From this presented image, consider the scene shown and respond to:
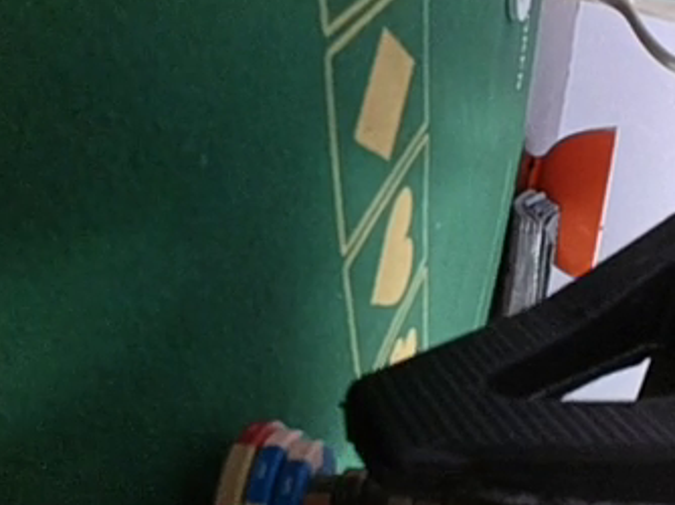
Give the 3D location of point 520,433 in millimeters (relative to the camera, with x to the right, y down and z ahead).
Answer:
(18, 18, 63)

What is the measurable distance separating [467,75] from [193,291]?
0.148 meters

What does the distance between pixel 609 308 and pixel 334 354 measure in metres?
0.065

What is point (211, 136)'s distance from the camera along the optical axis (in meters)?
0.080

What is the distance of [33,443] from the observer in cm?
6.0

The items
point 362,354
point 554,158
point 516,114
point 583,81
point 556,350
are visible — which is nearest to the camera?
point 556,350

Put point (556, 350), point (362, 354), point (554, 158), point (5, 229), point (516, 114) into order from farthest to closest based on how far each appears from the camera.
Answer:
1. point (554, 158)
2. point (516, 114)
3. point (362, 354)
4. point (556, 350)
5. point (5, 229)

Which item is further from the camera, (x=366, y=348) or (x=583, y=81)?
(x=583, y=81)

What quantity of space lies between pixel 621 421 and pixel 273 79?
0.063 m

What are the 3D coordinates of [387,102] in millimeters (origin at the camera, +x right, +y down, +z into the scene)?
(10, -31, 138)

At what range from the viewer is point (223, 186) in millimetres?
86

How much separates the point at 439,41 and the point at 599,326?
10.3 cm

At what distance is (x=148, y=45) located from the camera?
66 mm

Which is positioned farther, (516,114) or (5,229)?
(516,114)

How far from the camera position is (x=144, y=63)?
0.066 metres

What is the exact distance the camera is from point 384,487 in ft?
0.210

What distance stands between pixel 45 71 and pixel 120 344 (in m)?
0.031

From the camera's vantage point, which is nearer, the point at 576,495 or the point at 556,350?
the point at 576,495

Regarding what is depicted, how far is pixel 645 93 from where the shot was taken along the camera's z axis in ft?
2.229

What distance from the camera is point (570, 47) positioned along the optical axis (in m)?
0.630

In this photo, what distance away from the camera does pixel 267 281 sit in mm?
103

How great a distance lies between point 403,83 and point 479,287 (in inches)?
7.38

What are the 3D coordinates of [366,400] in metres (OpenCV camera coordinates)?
(0.003, 0.015, 0.069)
